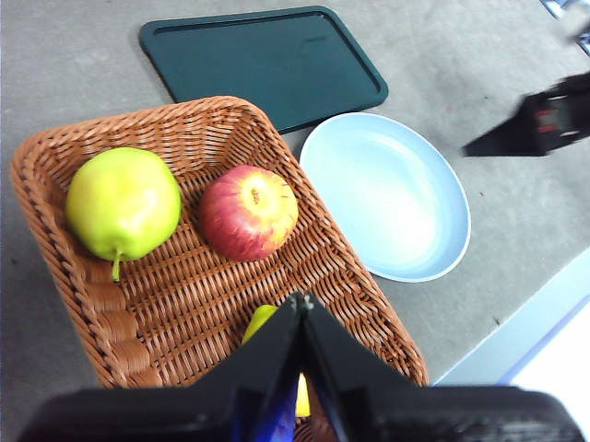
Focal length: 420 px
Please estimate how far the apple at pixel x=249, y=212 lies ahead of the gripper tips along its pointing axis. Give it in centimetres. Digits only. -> 16.9
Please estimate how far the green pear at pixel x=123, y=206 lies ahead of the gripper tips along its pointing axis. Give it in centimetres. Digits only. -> 13.9
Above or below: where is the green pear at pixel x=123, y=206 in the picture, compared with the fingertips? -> above
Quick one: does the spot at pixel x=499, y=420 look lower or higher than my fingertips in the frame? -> lower
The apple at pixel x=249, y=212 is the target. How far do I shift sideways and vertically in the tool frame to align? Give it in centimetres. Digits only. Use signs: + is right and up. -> [-3.8, -2.7]
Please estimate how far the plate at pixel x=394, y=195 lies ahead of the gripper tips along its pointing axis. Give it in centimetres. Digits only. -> 33.3
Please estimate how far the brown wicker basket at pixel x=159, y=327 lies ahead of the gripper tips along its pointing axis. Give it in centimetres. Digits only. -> 14.3
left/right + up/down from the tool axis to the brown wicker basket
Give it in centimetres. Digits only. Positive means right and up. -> [-10.3, -10.7]
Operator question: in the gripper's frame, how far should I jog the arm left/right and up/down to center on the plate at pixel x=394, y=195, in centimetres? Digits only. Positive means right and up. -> [10.3, -6.4]
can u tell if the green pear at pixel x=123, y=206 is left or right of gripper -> left
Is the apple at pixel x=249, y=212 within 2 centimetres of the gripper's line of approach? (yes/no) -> no
